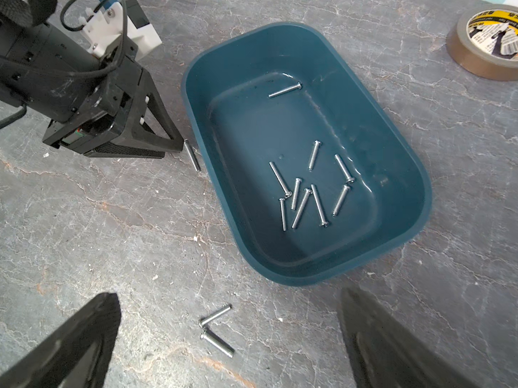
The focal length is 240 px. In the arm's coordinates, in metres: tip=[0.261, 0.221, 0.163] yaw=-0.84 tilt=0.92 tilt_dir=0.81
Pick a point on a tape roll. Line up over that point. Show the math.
Tape roll: at (501, 42)
Spot straight below the gripper: (245, 303)
Error right in the image ≈ 0.323 m
Error up in the image ≈ 0.270 m
Image right, in the arm's axes = (cos(yaw), sin(yaw)) = (cos(-0.84), sin(-0.84)) = (0.667, -0.745)
Image up, in the arm's axes = (-sin(yaw), cos(yaw)) = (0.745, 0.667)
Move = error right × image right + error up × image up = 0.323 × (0.667, -0.745) + 0.270 × (0.745, 0.667) = (0.417, -0.061) m
Goal = tip + move = (0.261, 0.221) + (0.417, -0.061) = (0.678, 0.160) m
Length of the move = √(0.417² + (-0.061)²) = 0.421 m
Already lined up (within 0.02 m)? 0.421 ≥ 0.02, so no
